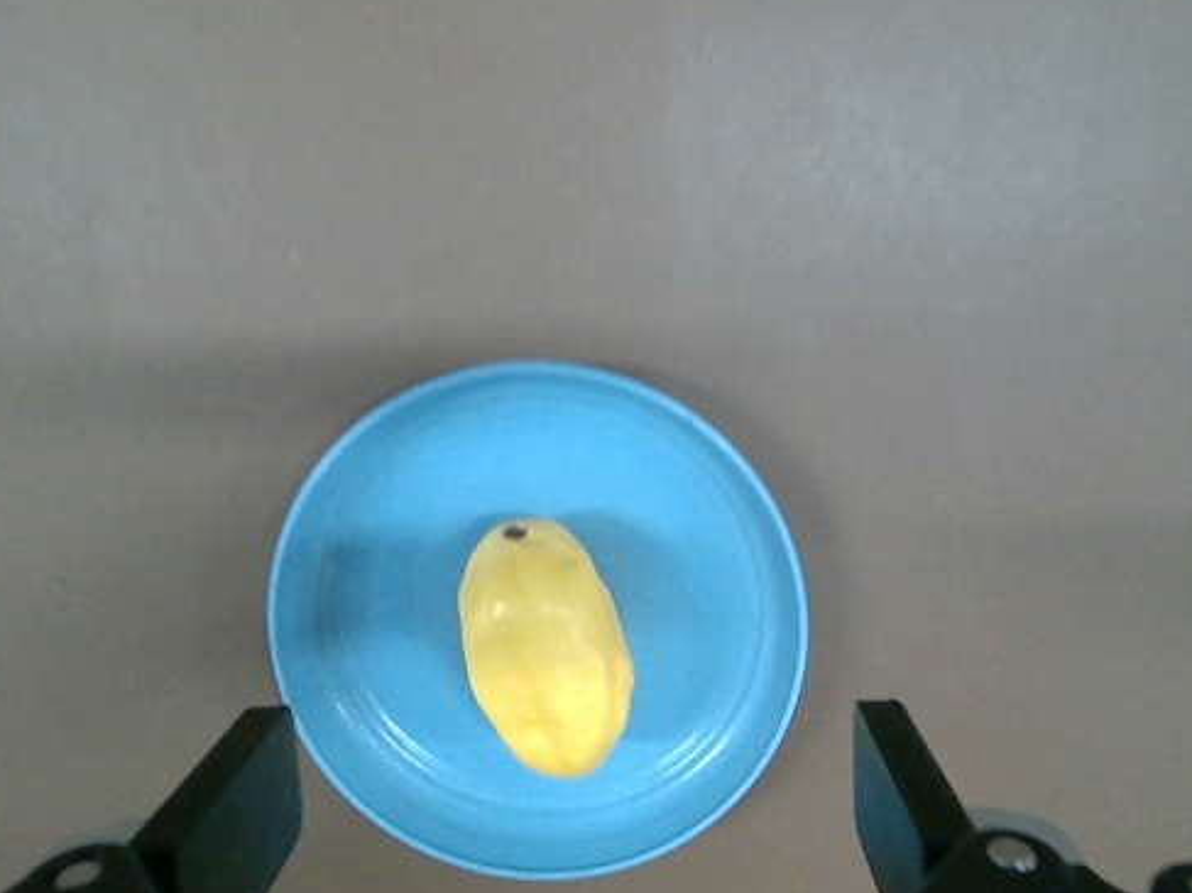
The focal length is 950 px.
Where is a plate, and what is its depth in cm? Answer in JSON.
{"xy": [554, 439], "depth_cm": 34.3}
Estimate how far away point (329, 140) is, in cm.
34.1
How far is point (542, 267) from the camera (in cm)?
34.4
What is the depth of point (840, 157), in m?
0.335
